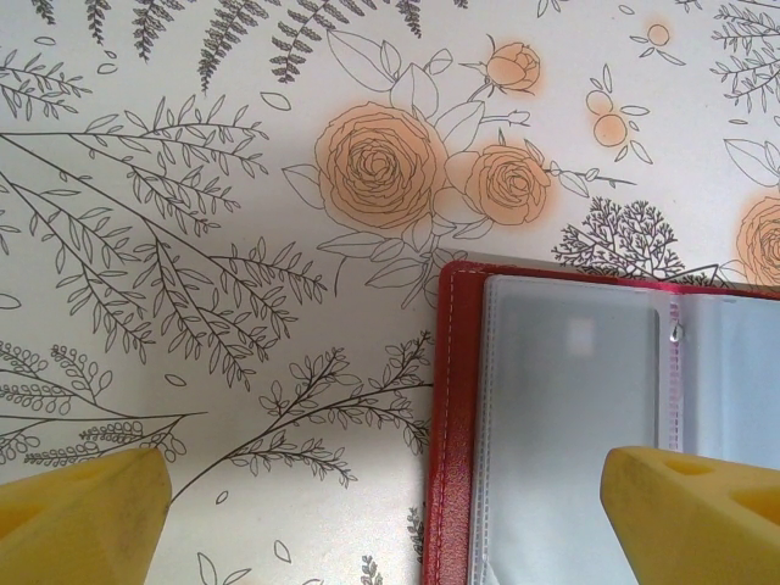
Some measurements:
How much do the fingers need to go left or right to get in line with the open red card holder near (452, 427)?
15 mm right
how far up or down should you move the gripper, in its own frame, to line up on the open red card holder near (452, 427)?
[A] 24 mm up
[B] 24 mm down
B
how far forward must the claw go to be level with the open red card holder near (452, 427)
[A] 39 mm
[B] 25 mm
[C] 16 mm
A
